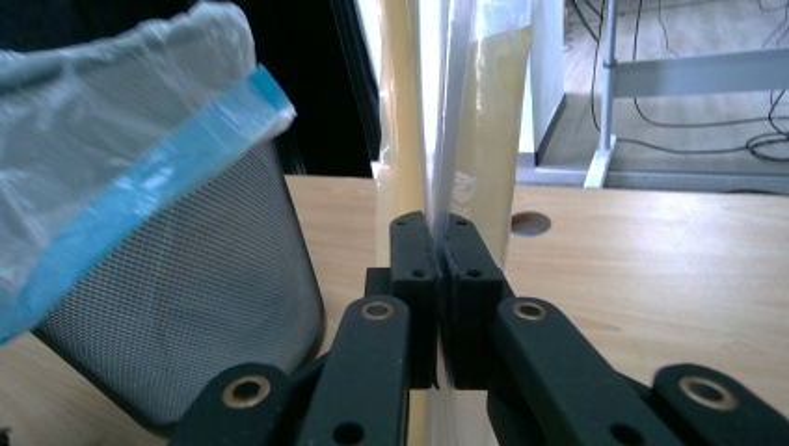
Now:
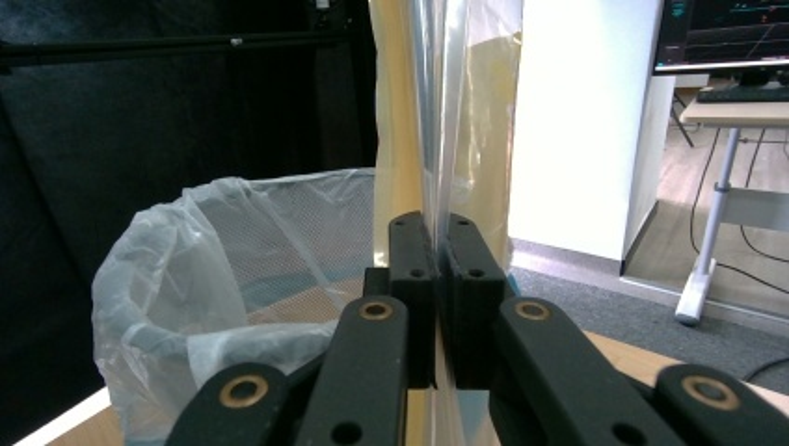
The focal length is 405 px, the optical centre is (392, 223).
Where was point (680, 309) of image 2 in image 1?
[586, 184]
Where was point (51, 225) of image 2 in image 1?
out of view
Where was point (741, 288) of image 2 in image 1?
[638, 156]
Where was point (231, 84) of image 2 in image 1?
[87, 28]
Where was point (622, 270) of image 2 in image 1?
[537, 161]
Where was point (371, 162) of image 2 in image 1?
hidden
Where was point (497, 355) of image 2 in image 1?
on the gripper
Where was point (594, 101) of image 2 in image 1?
out of view
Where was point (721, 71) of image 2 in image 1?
out of view
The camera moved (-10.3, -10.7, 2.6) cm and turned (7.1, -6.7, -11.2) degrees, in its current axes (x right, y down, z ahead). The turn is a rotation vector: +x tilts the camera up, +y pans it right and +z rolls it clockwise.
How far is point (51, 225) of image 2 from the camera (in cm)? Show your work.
Same point in image 1: out of view, so can't triangulate
Estimated depth: about 98.1 cm
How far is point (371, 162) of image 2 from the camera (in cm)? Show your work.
Same point in image 1: hidden, so can't triangulate
Estimated depth: about 164.1 cm
